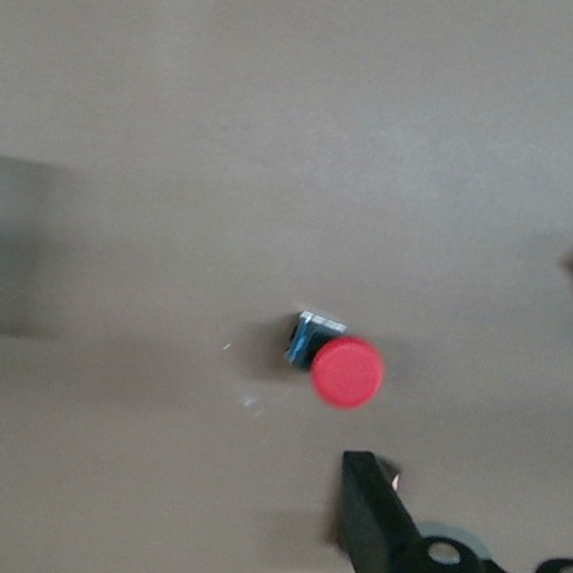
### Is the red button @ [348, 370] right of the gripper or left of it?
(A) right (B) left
(A)

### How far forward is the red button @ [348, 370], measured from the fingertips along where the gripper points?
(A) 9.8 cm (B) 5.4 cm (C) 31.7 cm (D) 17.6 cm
(D)

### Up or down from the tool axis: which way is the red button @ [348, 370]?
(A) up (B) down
(B)

